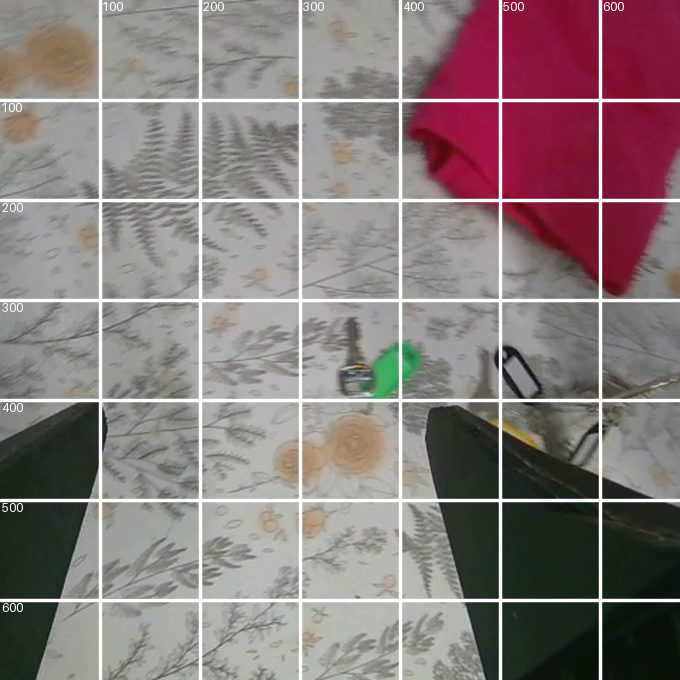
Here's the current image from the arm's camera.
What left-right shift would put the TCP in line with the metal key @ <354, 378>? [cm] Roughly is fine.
6 centimeters right

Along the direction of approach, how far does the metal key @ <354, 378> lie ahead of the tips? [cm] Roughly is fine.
14 centimeters

